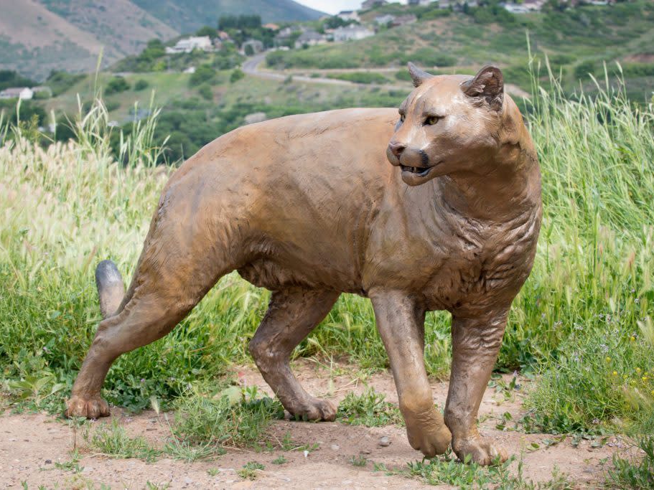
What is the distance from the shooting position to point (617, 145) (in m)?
14.1

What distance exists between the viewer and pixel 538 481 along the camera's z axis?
668 centimetres

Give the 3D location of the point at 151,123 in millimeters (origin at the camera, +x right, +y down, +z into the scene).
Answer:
(-1970, -1372, 17832)

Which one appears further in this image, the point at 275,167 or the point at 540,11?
the point at 540,11

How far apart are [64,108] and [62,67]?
244 centimetres

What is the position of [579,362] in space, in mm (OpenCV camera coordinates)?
(1348, 628, 8441)

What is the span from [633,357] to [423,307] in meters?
1.68

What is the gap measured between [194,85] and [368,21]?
265cm

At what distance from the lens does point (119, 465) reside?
7416 millimetres

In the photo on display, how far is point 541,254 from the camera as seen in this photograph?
11182mm

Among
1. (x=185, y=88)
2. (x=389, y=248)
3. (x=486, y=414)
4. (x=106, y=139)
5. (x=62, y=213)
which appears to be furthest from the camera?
(x=185, y=88)

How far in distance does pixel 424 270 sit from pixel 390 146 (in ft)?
2.97

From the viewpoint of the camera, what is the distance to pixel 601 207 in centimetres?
1267

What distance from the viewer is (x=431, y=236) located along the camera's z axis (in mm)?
6438

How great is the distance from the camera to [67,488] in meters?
6.89

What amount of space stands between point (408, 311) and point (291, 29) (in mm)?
17421

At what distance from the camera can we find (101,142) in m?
15.7

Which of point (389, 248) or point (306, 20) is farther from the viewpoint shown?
point (306, 20)

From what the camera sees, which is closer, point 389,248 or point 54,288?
point 389,248

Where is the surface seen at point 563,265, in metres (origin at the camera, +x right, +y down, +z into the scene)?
(1.58, 0.13, 10.53)

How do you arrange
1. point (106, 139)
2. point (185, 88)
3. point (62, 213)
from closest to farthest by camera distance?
point (62, 213)
point (106, 139)
point (185, 88)

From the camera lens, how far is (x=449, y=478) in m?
6.64

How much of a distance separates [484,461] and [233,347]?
383 cm
